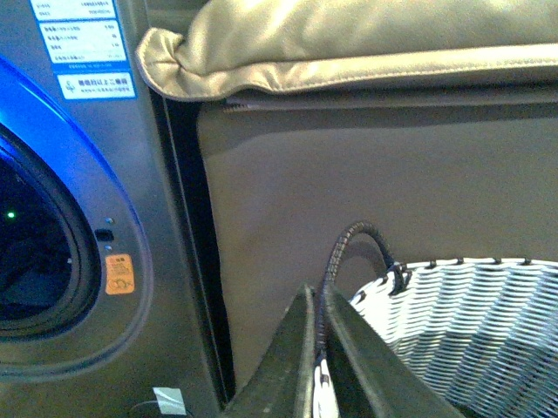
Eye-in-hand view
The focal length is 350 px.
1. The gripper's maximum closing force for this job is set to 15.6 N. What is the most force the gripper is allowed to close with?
The gripper may close with at most 15.6 N of force.
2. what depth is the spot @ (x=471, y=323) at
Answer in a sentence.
The depth is 43.7 cm.
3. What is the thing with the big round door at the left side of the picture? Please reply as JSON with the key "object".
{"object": "front-loading laundry machine"}
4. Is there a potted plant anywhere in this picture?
No, there isn't.
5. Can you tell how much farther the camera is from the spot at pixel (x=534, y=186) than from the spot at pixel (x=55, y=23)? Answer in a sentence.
The spot at pixel (x=534, y=186) is 8.1 cm farther back.
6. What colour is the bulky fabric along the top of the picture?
The fabric along the top is beige.
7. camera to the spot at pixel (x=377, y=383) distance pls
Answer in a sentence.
The spot at pixel (x=377, y=383) sits about 6.2 cm away.
